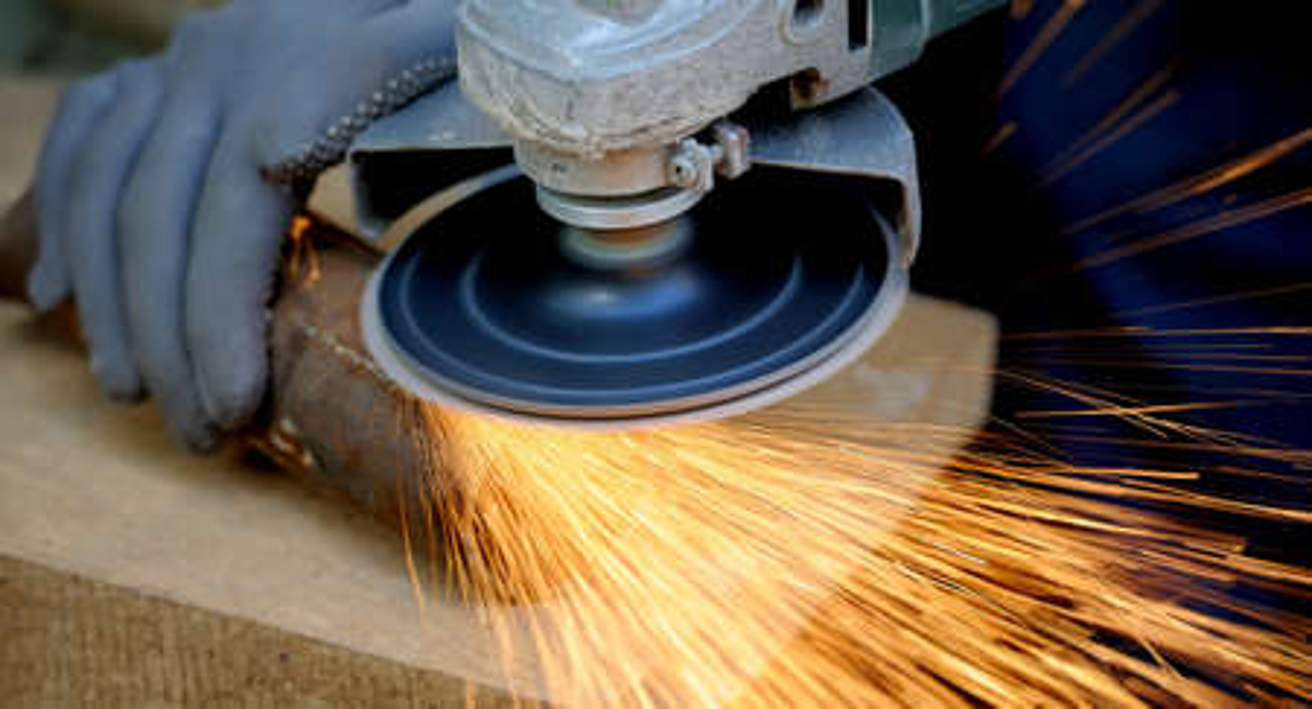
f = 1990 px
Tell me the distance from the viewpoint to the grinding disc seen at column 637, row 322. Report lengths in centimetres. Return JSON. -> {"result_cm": 44.6}
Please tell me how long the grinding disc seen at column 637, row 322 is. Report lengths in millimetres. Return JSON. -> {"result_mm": 123}
